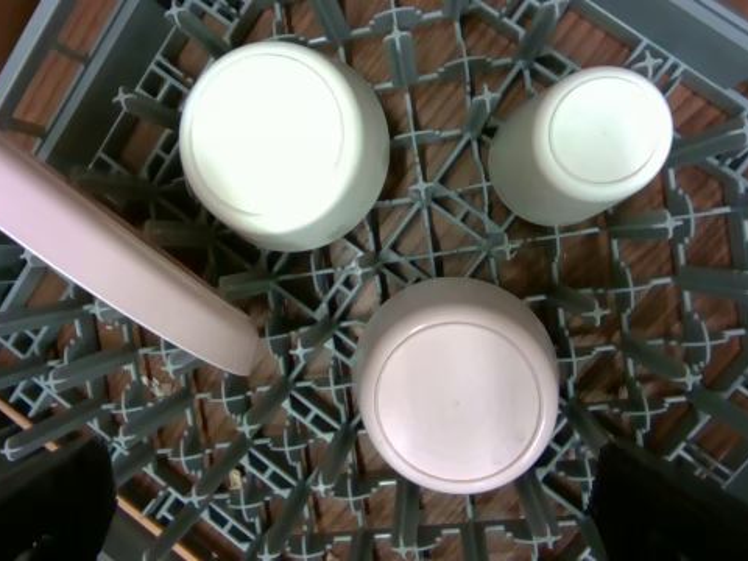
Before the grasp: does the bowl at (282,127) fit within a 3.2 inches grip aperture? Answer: No.
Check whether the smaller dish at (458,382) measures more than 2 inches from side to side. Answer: Yes.
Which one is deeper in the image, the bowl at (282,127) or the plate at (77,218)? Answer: The bowl.
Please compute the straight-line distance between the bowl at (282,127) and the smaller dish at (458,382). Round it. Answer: 6 inches.
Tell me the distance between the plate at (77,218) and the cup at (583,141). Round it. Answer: 8 inches.
